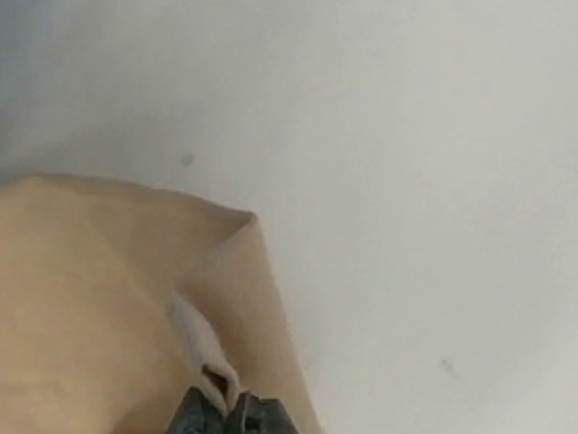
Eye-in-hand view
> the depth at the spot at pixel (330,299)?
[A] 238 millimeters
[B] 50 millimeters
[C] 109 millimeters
[A]
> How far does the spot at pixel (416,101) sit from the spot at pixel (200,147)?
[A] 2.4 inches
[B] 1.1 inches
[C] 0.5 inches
[A]
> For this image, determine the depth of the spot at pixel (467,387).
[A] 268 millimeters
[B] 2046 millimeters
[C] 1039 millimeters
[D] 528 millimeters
[A]
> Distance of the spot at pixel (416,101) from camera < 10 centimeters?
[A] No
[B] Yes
[A]
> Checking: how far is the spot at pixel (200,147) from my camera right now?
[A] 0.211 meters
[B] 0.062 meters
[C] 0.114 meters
[A]
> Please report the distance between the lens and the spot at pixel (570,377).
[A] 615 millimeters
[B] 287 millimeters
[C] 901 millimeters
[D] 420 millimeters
[B]
